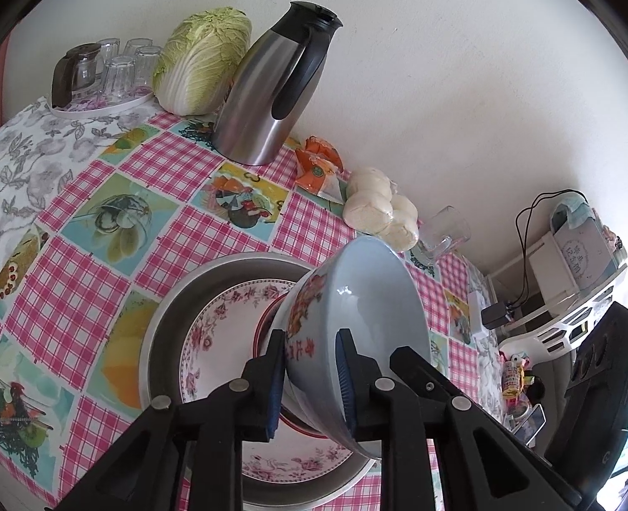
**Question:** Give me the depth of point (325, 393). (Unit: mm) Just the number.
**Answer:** 81

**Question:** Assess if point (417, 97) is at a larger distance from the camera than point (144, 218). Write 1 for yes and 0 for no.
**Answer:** 1

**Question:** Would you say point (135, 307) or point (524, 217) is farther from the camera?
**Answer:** point (524, 217)

